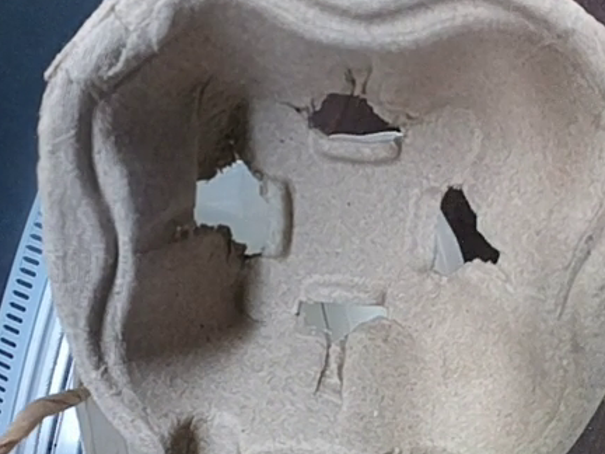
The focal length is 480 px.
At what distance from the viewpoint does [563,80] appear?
0.215ft

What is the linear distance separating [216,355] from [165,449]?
0.082ft

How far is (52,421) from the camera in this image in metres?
0.36

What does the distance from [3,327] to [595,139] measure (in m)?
0.45

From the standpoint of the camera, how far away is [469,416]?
0.09 meters

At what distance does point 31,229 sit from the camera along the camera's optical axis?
15.25 inches

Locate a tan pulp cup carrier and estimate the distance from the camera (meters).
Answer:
(364, 217), 0.108 meters

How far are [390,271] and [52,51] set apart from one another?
0.46 meters

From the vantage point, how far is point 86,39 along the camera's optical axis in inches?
2.58

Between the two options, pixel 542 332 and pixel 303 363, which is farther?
pixel 303 363

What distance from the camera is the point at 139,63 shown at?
70 millimetres

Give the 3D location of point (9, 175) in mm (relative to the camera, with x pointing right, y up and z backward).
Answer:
(-280, 49, -394)

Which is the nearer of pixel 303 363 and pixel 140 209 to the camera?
pixel 140 209

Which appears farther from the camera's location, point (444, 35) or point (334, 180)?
point (334, 180)

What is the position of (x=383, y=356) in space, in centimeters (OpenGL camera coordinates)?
(1.8, -2.9, -10.4)

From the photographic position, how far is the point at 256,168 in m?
0.10

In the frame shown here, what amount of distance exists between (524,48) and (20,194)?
44.3 centimetres

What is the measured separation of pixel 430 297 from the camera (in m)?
0.11
